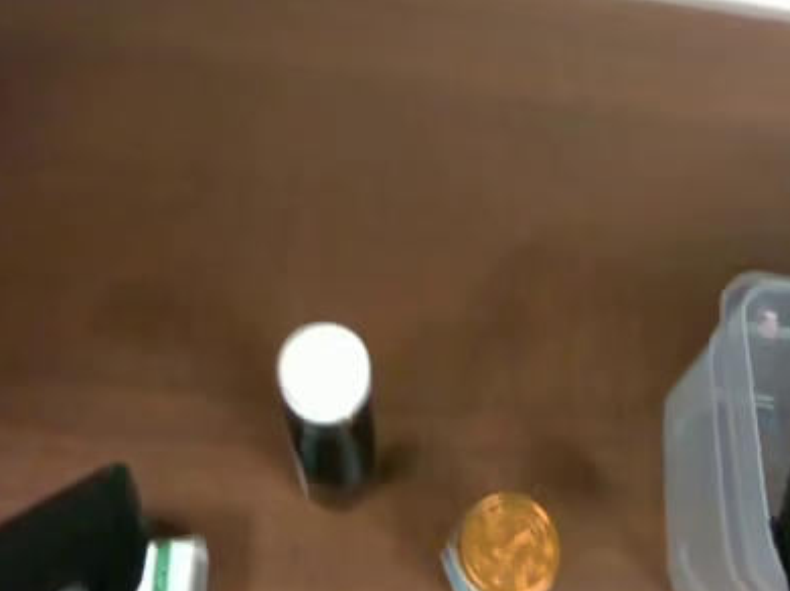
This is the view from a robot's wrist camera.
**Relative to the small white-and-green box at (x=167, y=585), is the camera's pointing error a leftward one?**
no

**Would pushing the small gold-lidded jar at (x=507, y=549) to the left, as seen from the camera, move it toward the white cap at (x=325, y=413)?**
yes

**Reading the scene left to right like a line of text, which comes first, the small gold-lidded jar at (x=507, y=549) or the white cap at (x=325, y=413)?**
the white cap

